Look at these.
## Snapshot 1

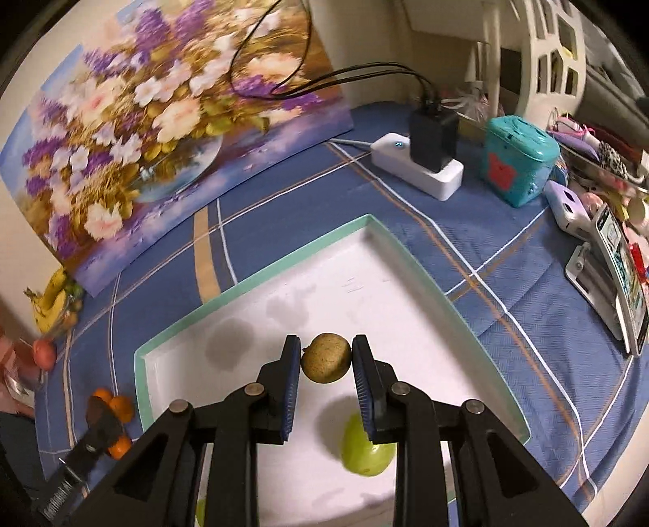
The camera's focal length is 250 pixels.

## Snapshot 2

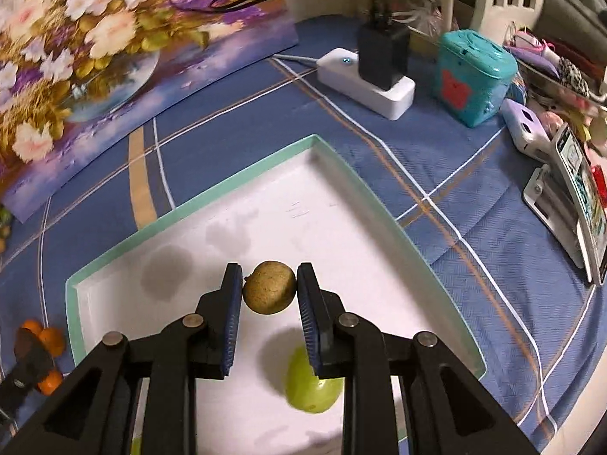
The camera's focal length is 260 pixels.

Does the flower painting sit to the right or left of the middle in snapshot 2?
left
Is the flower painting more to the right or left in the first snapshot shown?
left
